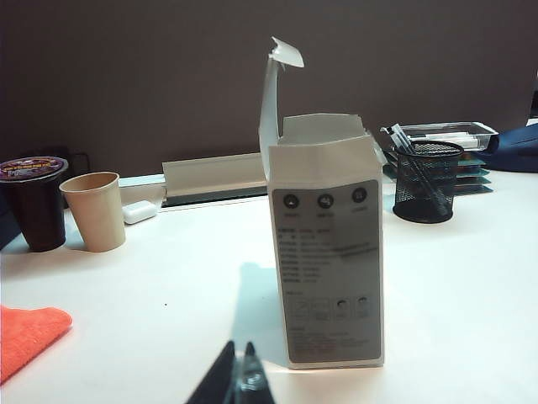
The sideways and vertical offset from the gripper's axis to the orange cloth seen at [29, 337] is 0.222 metres to the left and 0.203 metres down.
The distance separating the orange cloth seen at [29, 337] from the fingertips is 0.353 metres.
